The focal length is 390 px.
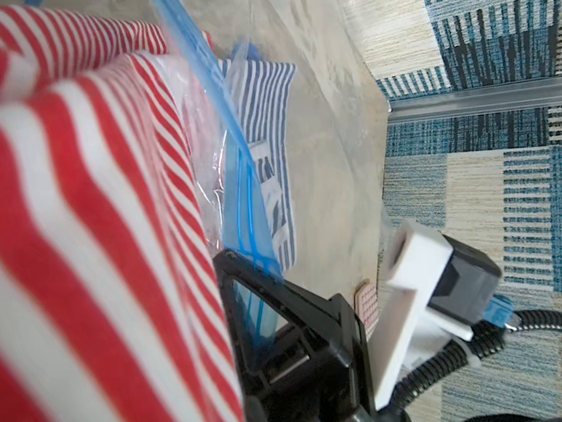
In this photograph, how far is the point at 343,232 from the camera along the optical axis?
1.921 feet

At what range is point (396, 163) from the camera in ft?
2.644

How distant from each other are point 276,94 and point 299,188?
0.108 metres

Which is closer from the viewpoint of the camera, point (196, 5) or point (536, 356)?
point (196, 5)

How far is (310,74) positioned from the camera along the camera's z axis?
1.587 ft

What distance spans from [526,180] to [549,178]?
0.030 m

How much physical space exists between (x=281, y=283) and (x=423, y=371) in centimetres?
8.4

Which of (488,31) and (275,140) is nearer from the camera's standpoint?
(275,140)

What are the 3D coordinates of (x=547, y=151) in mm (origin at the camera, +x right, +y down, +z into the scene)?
(426, -94, 689)

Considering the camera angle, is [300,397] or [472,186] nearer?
[300,397]

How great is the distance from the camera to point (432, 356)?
0.727 feet

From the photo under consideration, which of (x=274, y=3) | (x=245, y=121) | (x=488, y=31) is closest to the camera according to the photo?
(x=245, y=121)

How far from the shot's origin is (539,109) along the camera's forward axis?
27.80 inches

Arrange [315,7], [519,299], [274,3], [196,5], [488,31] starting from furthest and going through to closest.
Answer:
[519,299] > [488,31] > [315,7] > [274,3] > [196,5]

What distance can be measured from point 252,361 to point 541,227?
61.1 cm

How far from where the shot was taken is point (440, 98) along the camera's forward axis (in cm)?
76.6

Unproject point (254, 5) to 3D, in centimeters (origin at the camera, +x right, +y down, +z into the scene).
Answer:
(-2.9, -19.0, 37.6)

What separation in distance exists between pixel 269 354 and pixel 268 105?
24.5cm

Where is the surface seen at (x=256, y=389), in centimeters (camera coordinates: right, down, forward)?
(-1.6, 9.4, 22.5)

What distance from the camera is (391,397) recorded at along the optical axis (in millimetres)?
216

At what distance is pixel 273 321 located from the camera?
240 millimetres

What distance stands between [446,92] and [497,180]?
0.566 ft

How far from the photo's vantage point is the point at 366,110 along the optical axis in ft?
2.179
